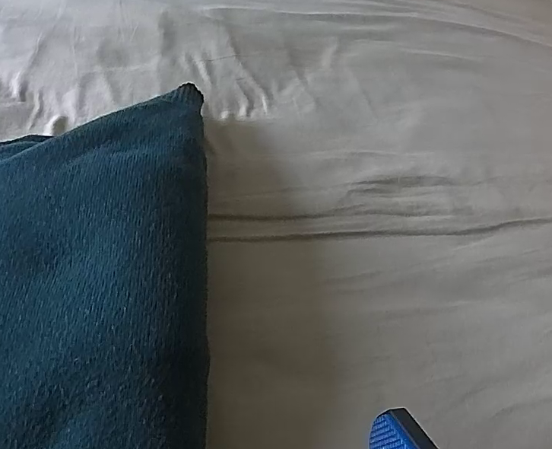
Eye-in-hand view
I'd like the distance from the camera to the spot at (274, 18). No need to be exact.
54 cm
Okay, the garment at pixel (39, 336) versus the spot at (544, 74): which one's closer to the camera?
The garment at pixel (39, 336)
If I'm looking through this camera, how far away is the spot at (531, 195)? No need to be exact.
37 cm
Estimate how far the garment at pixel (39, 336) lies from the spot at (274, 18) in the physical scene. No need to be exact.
47 cm
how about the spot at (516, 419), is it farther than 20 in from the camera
No
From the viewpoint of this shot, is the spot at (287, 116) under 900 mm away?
Yes
